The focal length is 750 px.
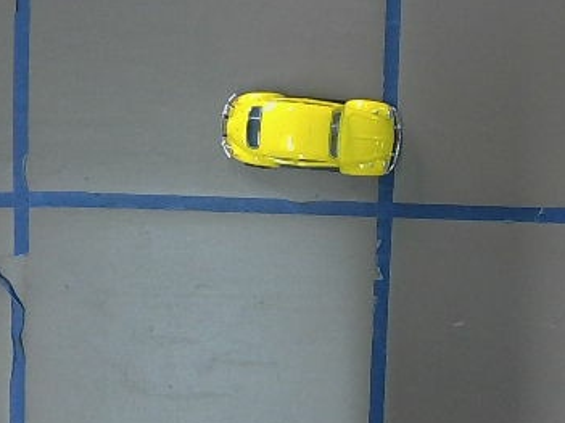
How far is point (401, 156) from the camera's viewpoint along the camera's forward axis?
48.4 cm

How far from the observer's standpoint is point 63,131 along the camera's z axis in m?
0.497

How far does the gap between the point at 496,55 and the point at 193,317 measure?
0.860 ft

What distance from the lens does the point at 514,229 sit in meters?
0.481

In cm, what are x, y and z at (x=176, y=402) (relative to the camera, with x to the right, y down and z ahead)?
(-7.1, 12.8, 50.6)

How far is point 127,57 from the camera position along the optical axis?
1.611ft

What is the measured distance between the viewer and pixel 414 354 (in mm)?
492

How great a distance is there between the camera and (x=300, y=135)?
1.464 feet

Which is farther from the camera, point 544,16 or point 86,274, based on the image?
point 86,274

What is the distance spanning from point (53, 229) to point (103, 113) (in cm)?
8.4

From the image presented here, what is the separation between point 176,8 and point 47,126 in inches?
4.50

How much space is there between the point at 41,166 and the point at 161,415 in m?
0.184

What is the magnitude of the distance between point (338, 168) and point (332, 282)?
0.262 ft

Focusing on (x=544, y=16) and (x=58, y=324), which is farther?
(x=58, y=324)

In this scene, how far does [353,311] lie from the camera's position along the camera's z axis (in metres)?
0.493

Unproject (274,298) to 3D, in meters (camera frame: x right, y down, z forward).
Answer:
(-0.005, 0.058, 0.496)

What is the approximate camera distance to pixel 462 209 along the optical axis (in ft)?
1.584

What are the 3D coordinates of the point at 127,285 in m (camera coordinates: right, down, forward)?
(-0.102, 0.049, 0.502)

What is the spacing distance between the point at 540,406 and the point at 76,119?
1.179 feet

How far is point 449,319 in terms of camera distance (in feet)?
1.603
